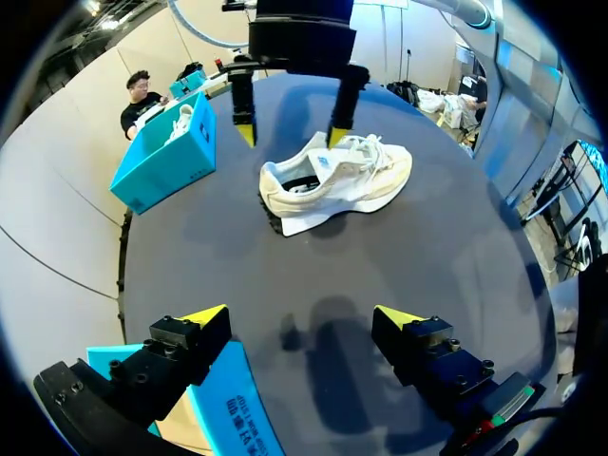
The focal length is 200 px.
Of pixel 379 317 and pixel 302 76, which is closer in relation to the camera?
pixel 379 317

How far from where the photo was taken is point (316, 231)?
0.34 m

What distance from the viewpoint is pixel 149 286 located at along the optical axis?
0.35 m

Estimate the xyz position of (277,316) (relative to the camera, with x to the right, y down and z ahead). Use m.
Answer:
(-0.037, 0.128, 0.286)

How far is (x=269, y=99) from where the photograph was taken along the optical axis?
0.63 meters

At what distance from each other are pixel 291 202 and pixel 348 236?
0.11 m

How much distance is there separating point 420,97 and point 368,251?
2.41 meters

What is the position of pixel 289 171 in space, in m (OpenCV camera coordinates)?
(-0.021, -0.100, 0.319)

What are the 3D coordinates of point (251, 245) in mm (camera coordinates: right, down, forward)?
(-90, 23, 350)

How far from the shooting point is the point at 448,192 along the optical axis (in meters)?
0.33

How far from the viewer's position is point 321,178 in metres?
0.28

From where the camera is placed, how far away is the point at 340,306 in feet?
0.91

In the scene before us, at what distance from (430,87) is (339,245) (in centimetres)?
298.2

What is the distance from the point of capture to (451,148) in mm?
384

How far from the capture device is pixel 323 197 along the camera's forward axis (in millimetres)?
280

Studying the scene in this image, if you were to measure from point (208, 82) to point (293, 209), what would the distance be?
5.930 ft

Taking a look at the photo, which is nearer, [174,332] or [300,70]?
[174,332]

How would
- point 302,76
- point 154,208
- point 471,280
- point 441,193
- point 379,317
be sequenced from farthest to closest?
1. point 302,76
2. point 154,208
3. point 441,193
4. point 471,280
5. point 379,317

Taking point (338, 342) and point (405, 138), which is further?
point (405, 138)

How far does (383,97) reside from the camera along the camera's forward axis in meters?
0.53

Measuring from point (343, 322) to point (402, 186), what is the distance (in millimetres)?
251

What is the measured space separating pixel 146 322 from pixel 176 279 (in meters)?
0.13

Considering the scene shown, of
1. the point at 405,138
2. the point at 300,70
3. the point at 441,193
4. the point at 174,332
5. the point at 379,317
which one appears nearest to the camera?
the point at 174,332
